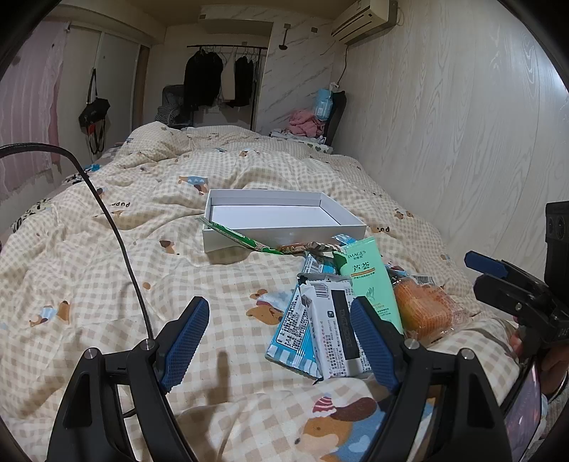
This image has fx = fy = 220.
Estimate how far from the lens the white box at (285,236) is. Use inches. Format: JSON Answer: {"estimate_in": 12.3}
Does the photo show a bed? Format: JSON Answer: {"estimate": true}
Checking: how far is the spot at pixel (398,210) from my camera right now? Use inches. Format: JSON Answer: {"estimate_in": 24.3}
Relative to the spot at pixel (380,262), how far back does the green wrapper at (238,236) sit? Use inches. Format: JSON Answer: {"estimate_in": 1.8}
